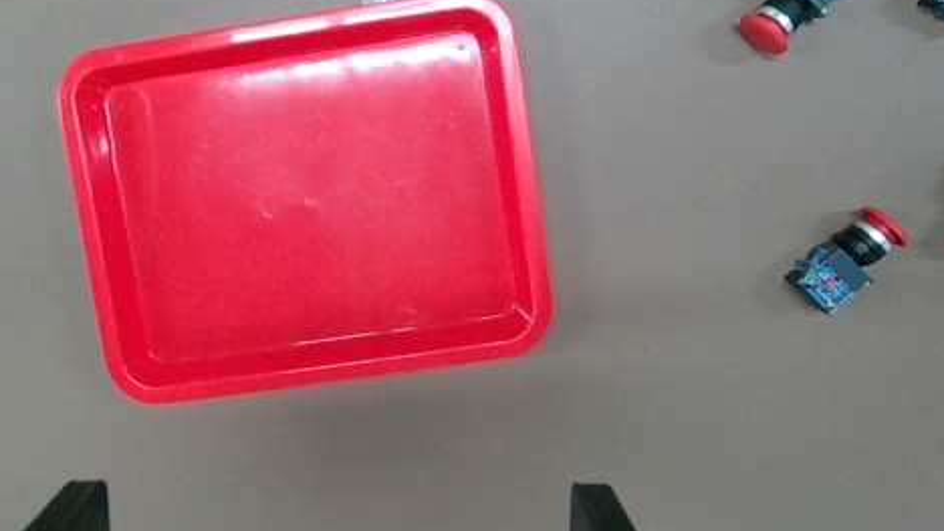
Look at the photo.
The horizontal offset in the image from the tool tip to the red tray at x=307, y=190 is 5.4 cm left.
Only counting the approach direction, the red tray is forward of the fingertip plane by 43.1 cm.
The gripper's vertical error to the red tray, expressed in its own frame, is 3.5 cm up.
